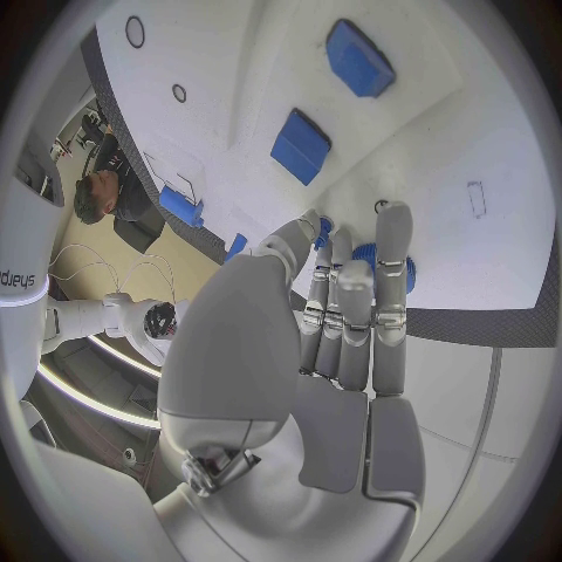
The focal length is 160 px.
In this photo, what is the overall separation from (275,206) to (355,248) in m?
0.071

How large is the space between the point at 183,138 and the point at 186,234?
1.435 feet

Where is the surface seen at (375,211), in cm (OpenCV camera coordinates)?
(5.5, -3.4, 8.3)

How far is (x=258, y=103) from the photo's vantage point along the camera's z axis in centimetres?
6.4

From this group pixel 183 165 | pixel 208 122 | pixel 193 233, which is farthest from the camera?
pixel 193 233

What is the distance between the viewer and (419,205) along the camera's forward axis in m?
0.063

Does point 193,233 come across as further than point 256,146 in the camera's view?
Yes

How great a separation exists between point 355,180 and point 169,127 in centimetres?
15.4

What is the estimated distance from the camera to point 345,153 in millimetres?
61

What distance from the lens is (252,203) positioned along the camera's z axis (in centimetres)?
14.1

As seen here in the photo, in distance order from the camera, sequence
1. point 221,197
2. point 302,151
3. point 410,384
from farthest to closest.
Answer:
point 410,384
point 221,197
point 302,151

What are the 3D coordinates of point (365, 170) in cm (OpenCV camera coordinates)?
(4.2, -4.6, 6.7)

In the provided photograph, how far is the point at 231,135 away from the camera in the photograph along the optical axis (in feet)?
0.273

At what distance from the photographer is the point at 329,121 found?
0.174 feet

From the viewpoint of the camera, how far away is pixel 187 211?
183mm

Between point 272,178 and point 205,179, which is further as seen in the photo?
point 205,179

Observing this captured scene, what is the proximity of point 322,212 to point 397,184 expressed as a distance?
53 mm

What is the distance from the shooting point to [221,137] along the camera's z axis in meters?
0.084

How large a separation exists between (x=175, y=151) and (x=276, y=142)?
5.07 inches

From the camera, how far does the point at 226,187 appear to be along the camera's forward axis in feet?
0.461

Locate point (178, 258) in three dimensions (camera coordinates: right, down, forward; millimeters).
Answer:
(-1232, -224, 1620)

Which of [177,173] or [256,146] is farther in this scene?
[177,173]

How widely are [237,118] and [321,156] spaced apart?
0.194ft
